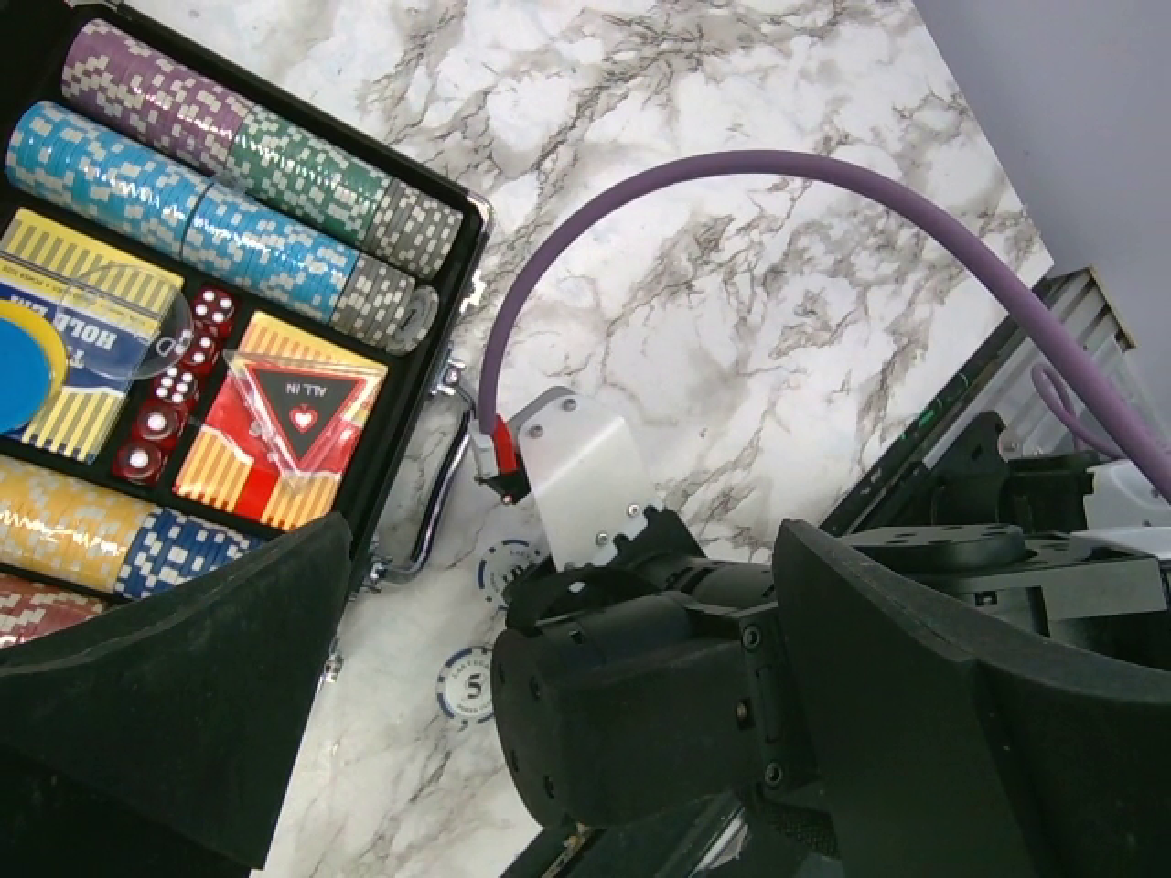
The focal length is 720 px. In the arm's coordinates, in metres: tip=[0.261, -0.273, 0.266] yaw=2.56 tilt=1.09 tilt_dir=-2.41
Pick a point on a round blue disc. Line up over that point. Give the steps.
Round blue disc: pixel (26, 375)
Going straight down, the gripper lands at: (382, 553)
Error right in the picture ~ -0.145 m
Error up in the picture ~ 0.070 m
Picture right, in the arm's axes = (cos(yaw), sin(yaw)) = (cos(2.56), sin(2.56)) = (-0.836, 0.549)
Picture up, in the arm's axes = (-sin(yaw), cos(yaw)) = (-0.549, -0.836)
Move = error right * picture right + error up * picture up = -0.145 * (-0.836, 0.549) + 0.070 * (-0.549, -0.836) = (0.083, -0.138) m
New position = tip + move = (0.261, -0.273) + (0.083, -0.138) = (0.344, -0.411) m
Distance to move = sqrt(0.083**2 + (-0.138)**2) = 0.161 m
Lined up already (within 0.02 m)? 0.161 >= 0.02, so no
